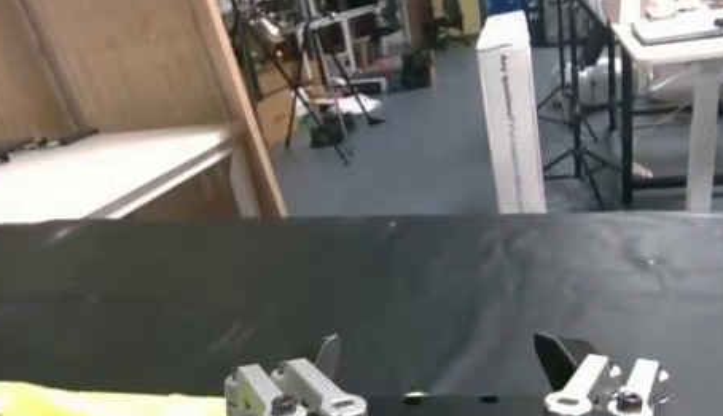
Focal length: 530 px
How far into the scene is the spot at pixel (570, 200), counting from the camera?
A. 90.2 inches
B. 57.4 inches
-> A. 90.2 inches
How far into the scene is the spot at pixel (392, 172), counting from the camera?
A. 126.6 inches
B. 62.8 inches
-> A. 126.6 inches
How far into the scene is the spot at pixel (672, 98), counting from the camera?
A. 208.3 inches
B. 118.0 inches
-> B. 118.0 inches
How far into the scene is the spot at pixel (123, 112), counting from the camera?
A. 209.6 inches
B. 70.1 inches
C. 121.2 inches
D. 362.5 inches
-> B. 70.1 inches
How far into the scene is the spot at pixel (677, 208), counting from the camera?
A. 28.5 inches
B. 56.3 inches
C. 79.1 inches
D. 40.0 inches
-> C. 79.1 inches
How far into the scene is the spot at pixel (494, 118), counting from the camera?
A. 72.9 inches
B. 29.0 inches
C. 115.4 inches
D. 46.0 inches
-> D. 46.0 inches
